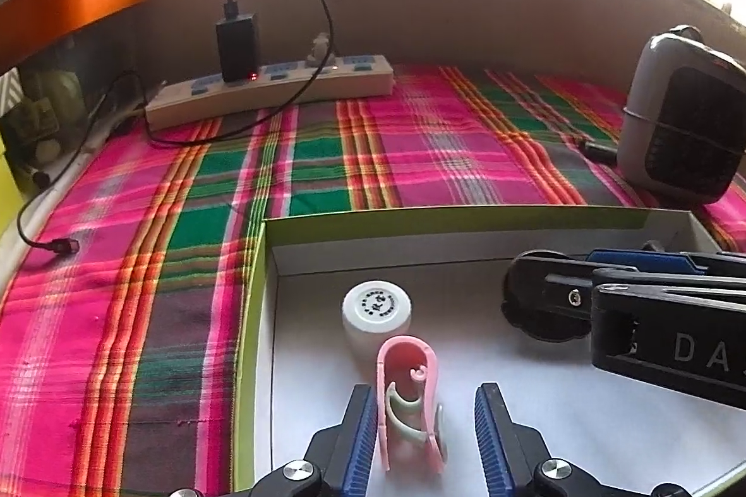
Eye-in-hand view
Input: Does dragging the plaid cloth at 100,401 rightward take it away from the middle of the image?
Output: no
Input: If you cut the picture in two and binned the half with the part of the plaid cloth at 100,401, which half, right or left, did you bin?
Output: left
